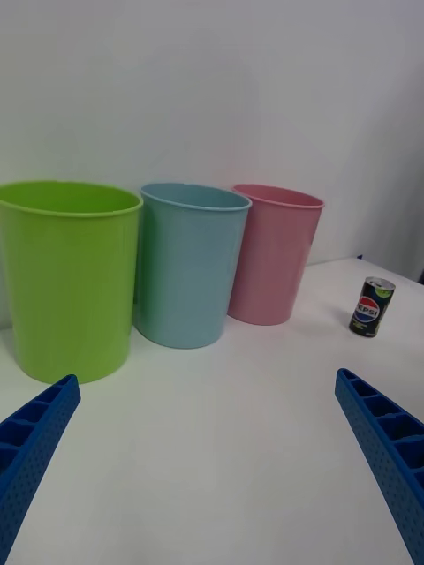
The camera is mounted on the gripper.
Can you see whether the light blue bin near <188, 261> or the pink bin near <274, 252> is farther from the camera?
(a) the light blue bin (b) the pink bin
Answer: b
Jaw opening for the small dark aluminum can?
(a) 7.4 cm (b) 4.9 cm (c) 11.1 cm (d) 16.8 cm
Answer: b
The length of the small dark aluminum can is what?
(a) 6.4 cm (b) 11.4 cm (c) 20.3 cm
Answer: b
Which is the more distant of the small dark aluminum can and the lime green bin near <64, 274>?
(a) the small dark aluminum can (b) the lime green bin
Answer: a
